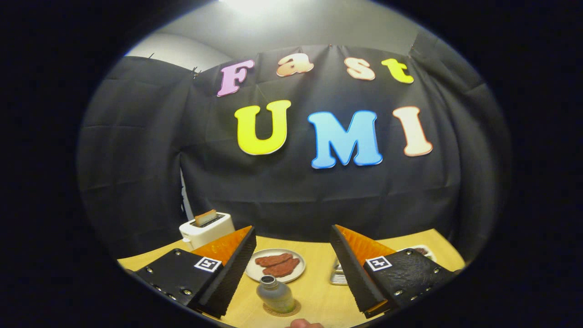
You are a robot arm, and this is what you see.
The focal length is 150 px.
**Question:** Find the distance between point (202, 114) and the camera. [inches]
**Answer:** 32.7

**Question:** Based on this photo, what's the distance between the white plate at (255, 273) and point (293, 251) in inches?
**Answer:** 6.5

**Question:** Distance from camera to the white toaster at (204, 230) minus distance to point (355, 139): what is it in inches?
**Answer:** -9.5

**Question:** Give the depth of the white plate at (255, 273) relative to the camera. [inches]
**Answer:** 13.0

